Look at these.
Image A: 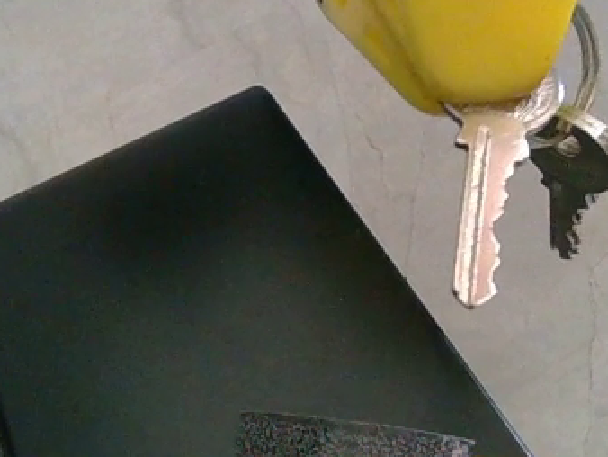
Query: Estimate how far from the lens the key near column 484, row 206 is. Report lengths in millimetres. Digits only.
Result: 79
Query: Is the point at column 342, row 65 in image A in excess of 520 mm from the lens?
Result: No
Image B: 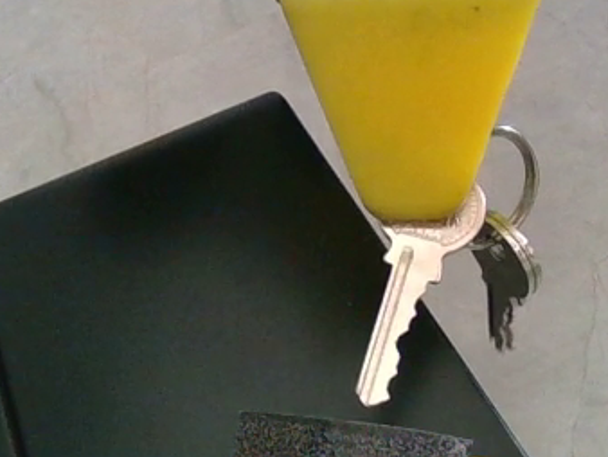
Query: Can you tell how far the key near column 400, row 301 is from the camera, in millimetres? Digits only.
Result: 102
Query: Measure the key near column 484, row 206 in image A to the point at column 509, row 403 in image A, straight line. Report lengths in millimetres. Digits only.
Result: 222
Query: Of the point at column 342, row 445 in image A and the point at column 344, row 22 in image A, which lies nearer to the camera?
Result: point at column 342, row 445 in image A
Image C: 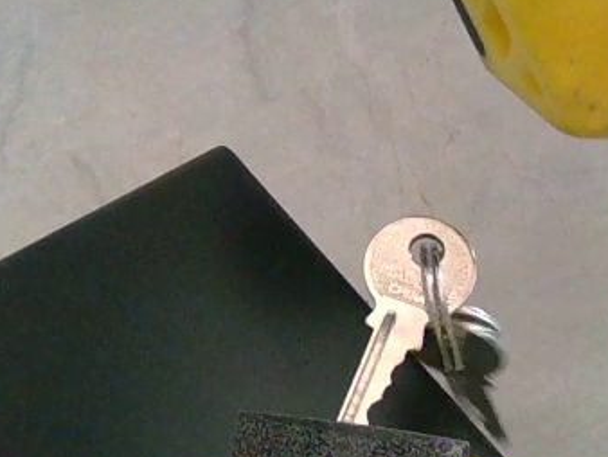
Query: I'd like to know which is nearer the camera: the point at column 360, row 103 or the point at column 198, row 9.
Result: point at column 360, row 103
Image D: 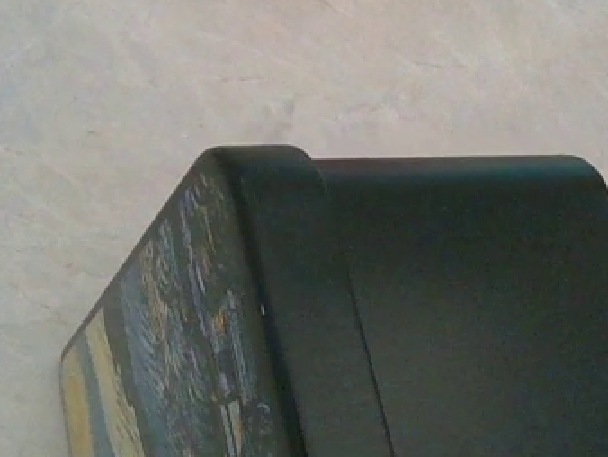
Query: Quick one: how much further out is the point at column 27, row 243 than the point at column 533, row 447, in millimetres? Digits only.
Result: 156
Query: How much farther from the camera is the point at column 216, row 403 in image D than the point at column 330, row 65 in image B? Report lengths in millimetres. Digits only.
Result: 30
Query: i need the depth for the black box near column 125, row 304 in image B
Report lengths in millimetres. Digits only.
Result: 126
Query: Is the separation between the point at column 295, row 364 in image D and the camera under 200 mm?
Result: Yes
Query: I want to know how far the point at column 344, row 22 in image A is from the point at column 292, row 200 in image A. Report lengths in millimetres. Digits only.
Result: 37
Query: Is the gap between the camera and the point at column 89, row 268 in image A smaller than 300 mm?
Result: Yes
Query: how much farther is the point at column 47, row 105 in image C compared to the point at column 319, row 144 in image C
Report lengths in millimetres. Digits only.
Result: 74
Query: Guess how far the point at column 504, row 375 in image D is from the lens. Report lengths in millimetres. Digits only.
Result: 113
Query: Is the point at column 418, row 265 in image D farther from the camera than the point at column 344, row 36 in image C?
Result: No
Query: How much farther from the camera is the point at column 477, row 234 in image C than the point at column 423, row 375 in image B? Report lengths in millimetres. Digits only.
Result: 241
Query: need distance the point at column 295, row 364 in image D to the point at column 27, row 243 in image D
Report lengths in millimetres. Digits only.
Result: 197
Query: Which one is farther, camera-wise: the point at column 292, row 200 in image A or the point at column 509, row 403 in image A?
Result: point at column 509, row 403 in image A
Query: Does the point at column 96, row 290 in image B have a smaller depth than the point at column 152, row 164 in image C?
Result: Yes
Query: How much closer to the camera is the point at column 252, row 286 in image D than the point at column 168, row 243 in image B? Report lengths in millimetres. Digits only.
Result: 29
